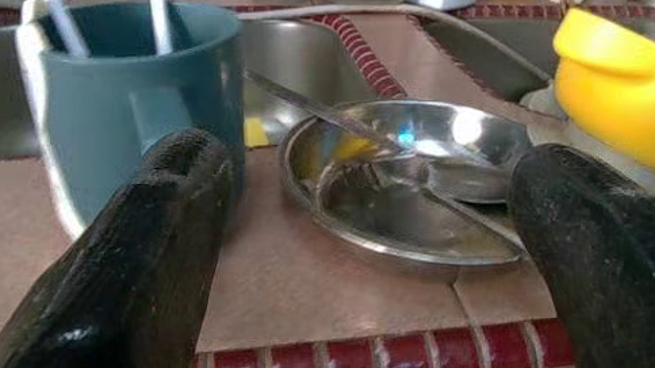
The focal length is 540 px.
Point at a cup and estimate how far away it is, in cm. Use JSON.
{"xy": [104, 106], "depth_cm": 17.8}
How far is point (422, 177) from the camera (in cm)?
28.2
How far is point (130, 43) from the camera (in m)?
0.243
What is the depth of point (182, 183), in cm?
7.9
